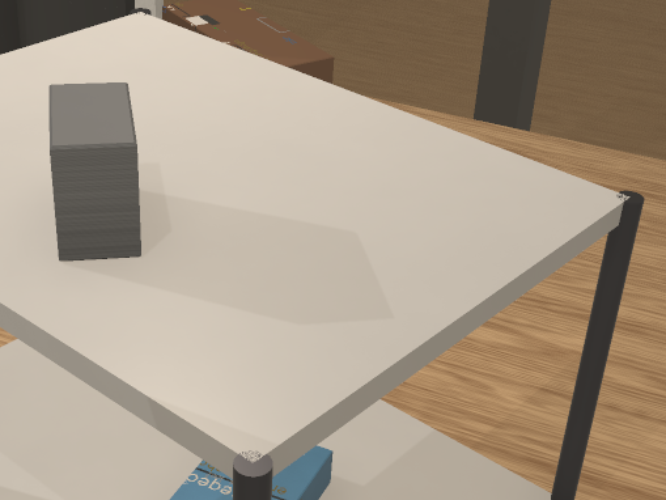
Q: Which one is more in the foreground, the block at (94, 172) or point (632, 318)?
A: block at (94, 172)
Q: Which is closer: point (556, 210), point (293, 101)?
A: point (556, 210)
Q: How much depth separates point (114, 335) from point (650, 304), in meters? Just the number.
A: 0.506
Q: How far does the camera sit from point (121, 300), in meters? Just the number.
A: 0.539
